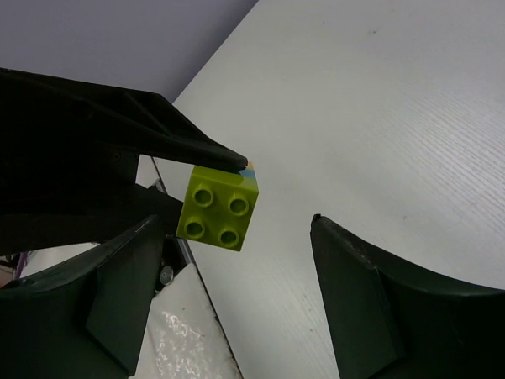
How far is the lime green brick laterally from where the fingertips are?
left: 0.6 centimetres
